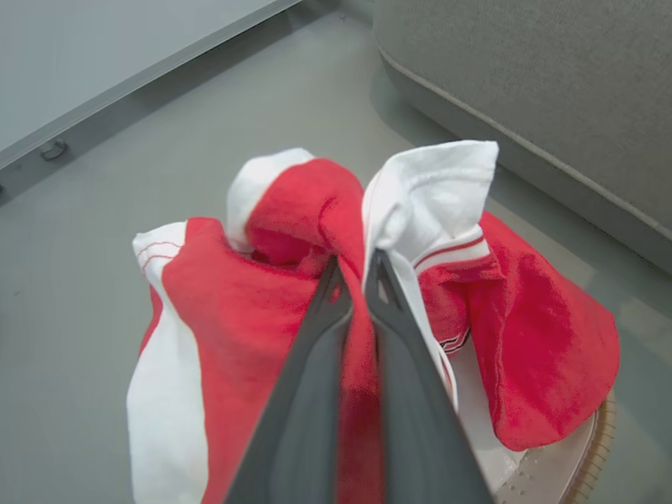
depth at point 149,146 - 0.53 meters
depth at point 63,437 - 0.37 meters
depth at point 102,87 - 0.46 meters
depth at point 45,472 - 0.35 meters
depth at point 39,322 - 0.42 meters
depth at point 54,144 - 0.52 meters
